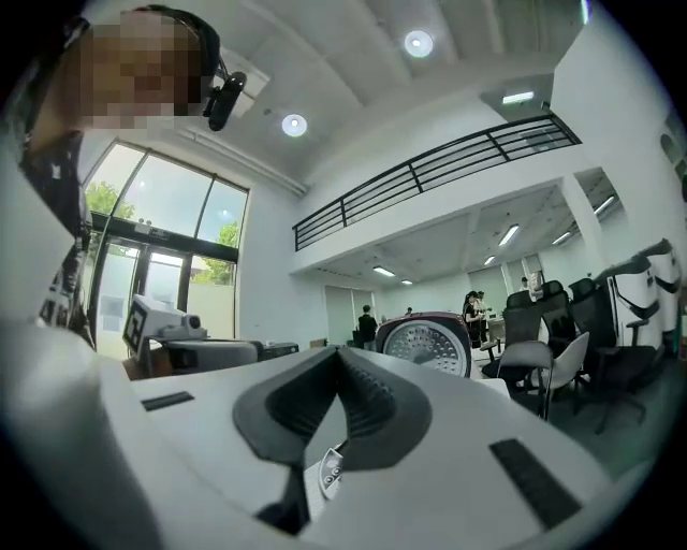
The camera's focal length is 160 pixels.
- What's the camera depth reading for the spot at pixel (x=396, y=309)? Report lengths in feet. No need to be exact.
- 23 feet.
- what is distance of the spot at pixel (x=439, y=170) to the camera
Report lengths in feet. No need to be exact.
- 7 feet.
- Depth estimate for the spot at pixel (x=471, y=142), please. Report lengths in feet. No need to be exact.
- 6 feet.
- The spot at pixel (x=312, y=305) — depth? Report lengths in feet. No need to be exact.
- 14 feet.
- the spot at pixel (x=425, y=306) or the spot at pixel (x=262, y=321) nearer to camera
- The spot at pixel (x=262, y=321).
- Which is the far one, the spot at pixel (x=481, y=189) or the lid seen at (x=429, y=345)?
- The spot at pixel (x=481, y=189).
